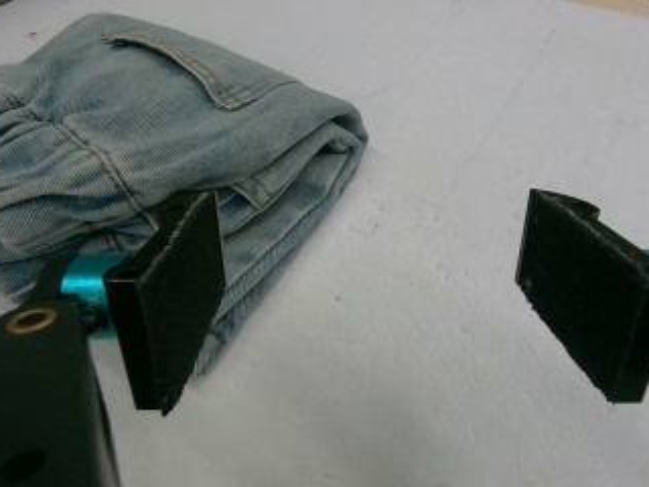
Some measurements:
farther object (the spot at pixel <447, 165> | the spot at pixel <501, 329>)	The spot at pixel <447, 165>
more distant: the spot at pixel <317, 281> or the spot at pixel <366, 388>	The spot at pixel <317, 281>
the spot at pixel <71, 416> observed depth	5 cm
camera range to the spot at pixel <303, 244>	21 cm
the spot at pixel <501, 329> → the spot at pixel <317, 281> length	8 cm
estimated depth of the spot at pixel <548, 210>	10 cm
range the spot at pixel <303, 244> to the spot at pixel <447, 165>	9 cm
